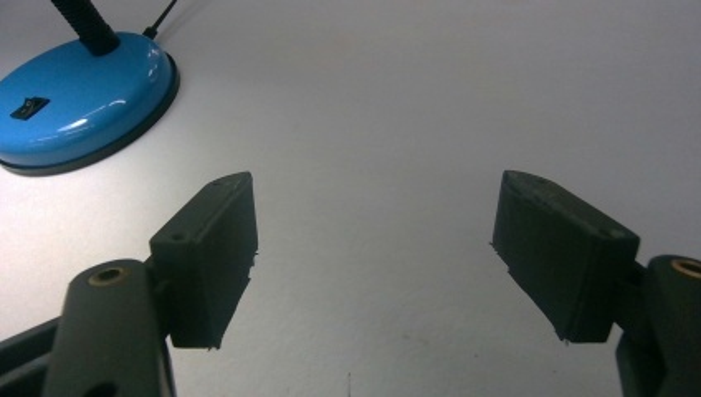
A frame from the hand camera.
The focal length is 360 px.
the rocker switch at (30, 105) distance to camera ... 0.244 m
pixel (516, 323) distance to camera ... 0.149 m
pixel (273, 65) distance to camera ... 0.279 m
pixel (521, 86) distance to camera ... 0.231 m
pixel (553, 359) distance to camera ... 0.140 m
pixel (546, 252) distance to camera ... 0.082 m
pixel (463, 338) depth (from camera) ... 0.148 m
